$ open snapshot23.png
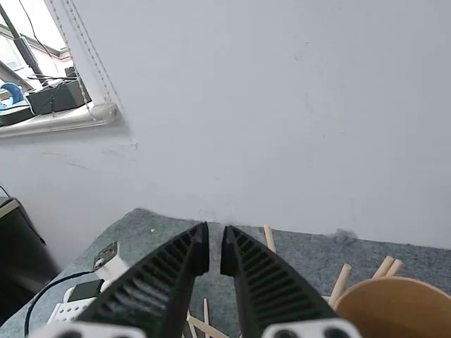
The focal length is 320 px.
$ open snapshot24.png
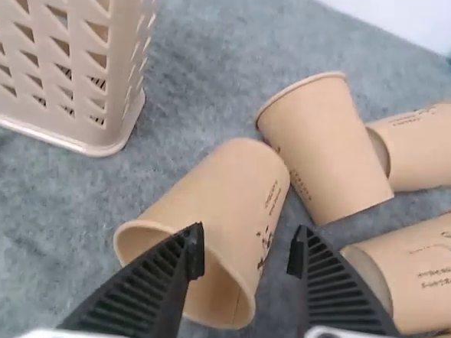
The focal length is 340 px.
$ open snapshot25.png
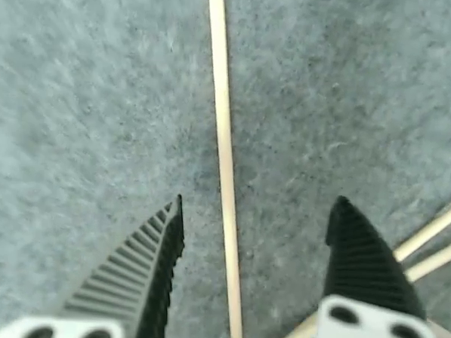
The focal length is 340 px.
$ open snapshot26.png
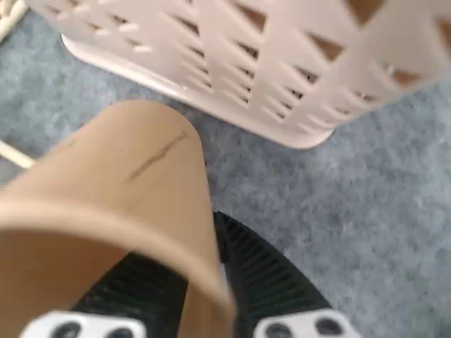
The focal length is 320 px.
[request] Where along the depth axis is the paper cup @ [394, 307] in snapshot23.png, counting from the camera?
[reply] About 209mm
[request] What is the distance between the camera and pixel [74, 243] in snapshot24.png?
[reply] About 192mm
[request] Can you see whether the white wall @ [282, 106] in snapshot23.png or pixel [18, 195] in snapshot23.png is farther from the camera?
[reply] Pixel [18, 195] in snapshot23.png
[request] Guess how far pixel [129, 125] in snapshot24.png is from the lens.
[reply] About 236mm
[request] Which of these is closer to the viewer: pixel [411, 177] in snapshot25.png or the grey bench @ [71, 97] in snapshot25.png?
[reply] The grey bench @ [71, 97] in snapshot25.png
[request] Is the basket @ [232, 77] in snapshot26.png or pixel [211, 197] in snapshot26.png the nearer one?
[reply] The basket @ [232, 77] in snapshot26.png
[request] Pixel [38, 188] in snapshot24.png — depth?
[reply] About 199mm
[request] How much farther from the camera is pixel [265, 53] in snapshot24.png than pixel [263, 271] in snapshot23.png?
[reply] 217mm
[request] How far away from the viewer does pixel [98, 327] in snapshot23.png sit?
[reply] About 74mm
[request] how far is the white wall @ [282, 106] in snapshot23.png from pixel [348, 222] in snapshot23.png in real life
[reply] About 211mm
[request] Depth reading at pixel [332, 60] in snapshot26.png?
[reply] About 70mm
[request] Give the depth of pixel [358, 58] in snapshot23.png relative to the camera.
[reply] About 358mm
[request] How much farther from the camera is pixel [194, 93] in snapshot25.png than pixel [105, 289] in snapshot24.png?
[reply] 54mm
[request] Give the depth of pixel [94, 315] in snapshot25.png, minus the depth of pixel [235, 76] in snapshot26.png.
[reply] -30mm
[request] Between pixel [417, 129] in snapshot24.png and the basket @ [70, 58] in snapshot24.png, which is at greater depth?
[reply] Pixel [417, 129] in snapshot24.png
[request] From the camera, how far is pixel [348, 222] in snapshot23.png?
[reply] About 492mm
